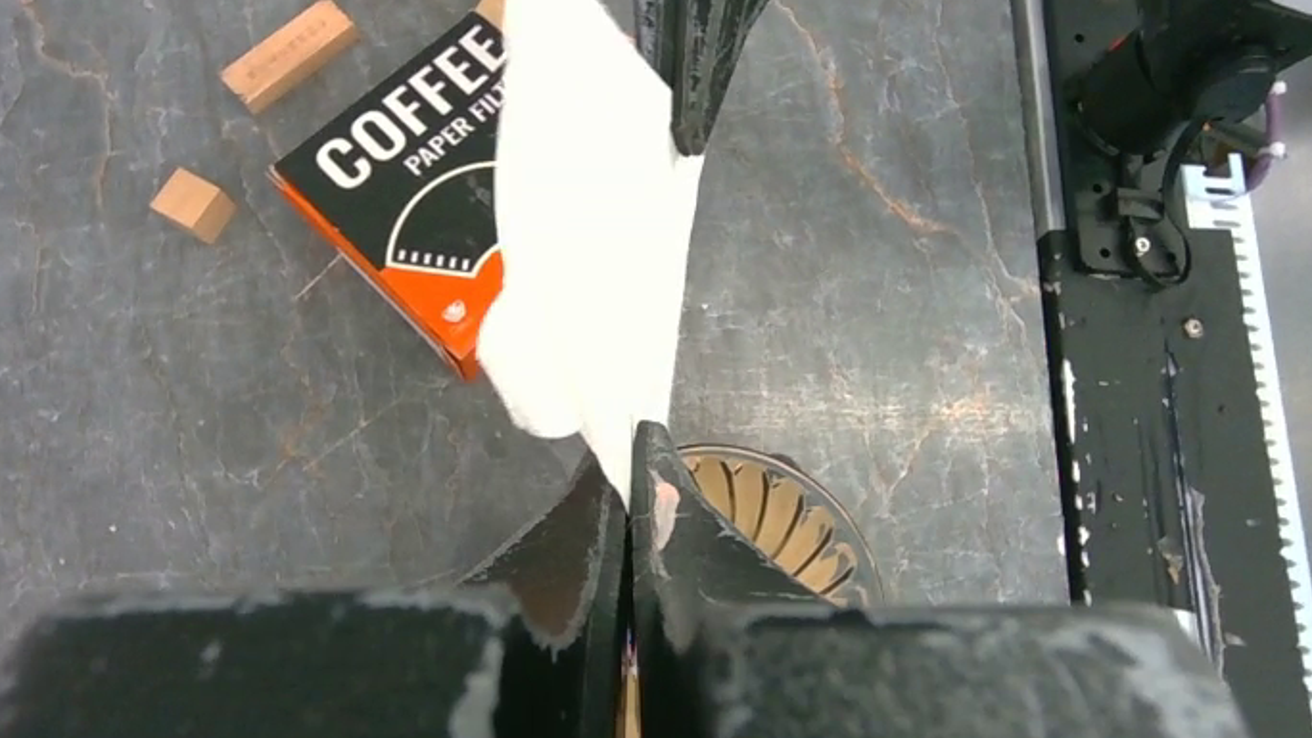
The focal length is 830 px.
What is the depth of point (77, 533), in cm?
39.6
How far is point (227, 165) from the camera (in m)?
0.448
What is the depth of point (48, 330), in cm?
41.8
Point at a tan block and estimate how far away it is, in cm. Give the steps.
Pixel: (304, 45)
Opposite edges: (237, 94), (344, 16)
Size in the image = √((344 − 237)² + (94 − 16)²) = 132 px
Actual size ≈ 7.2 cm
Depth = focal length × actual size ÷ size in the image = 830 × 7.2 ÷ 132 = 45.3 cm
